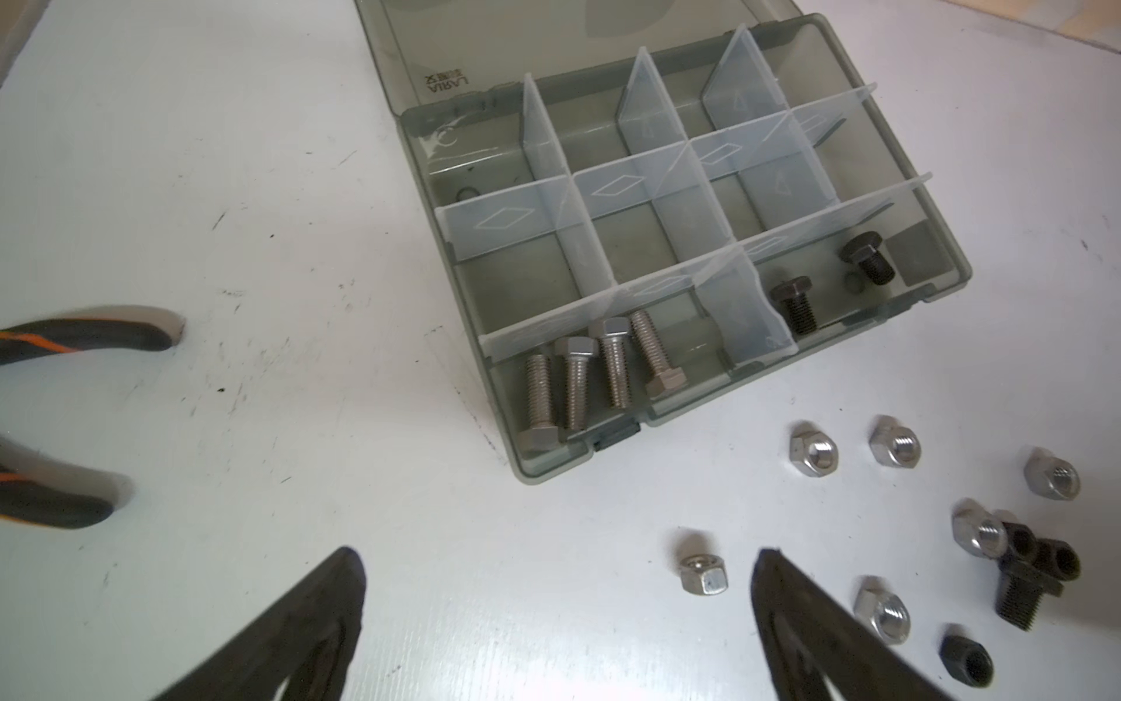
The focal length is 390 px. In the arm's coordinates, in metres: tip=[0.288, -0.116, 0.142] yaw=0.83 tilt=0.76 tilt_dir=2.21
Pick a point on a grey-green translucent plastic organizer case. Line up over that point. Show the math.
Grey-green translucent plastic organizer case: at (549, 465)
Spot straight below the gripper: (518, 512)
Error right in the image: about 0.010 m
Error up in the image: about 0.023 m
Image right, in the arm's axes = (cos(yaw), sin(yaw)) = (cos(0.83), sin(0.83)) = (0.675, 0.738)
Image up, in the arm's axes = (-sin(yaw), cos(yaw)) = (-0.738, 0.675)
Move = error right * image right + error up * image up = 0.010 * (0.675, 0.738) + 0.023 * (-0.738, 0.675) = (-0.010, 0.023) m
Target = tip + move = (0.288, -0.116) + (-0.010, 0.023) = (0.278, -0.093) m
Distance to move = sqrt((-0.010)^2 + 0.023^2) = 0.025 m
Already lined up (within 0.02 m)? 0.025 >= 0.02, so no
